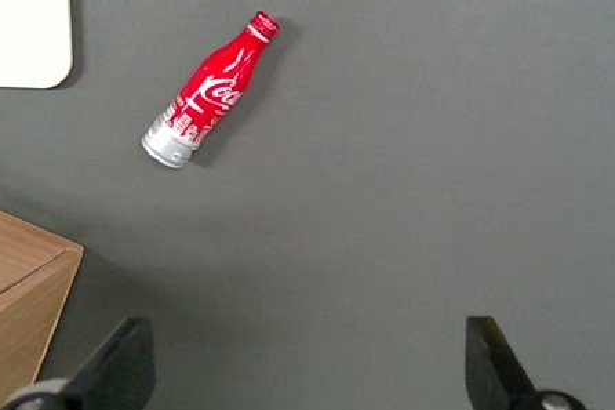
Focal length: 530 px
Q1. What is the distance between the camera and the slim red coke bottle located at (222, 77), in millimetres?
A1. 531 mm, roughly.

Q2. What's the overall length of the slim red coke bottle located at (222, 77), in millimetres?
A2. Best guess, 188 mm.

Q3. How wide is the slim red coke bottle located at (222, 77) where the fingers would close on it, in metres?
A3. Somewhere near 0.048 m.

